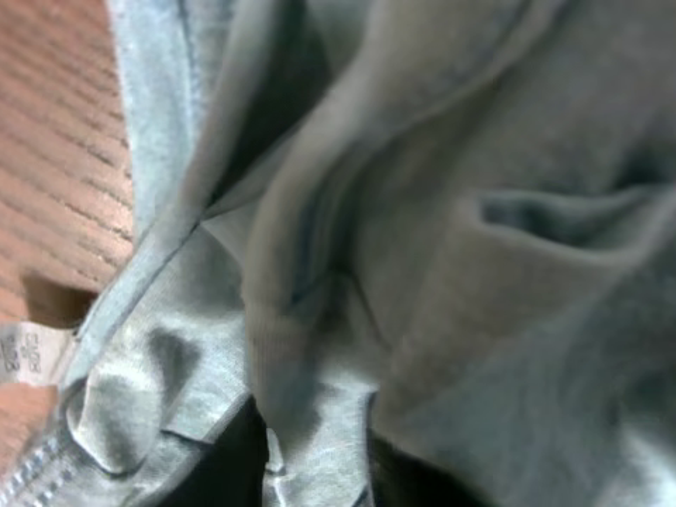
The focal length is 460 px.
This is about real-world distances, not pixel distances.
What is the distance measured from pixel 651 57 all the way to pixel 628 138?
12mm

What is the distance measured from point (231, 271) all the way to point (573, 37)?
64 millimetres

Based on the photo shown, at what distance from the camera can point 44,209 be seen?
0.084 m

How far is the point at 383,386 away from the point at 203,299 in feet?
0.121

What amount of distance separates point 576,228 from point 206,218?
62mm

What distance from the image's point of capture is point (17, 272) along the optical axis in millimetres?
91

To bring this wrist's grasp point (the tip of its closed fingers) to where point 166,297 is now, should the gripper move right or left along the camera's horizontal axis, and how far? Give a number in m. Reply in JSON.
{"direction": "left", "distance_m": 0.024}

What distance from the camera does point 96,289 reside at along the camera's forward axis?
9.3 cm

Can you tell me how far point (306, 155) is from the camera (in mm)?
74

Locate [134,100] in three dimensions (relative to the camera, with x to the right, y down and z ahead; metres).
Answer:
(-0.034, -0.026, 0.075)

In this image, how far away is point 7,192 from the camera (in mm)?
83

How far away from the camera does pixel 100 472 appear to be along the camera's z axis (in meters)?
0.082

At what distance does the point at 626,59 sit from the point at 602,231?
0.088ft

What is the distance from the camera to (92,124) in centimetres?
7.7

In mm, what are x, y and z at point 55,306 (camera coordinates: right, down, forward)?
(-61, 11, 95)

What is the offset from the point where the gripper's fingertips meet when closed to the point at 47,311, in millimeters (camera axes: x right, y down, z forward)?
(-58, -21, 1)

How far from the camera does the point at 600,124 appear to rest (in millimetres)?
73

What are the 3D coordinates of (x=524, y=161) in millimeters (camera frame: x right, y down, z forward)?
(30, -15, 76)

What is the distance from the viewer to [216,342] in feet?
0.285

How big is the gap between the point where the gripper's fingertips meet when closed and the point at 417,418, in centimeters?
2.6
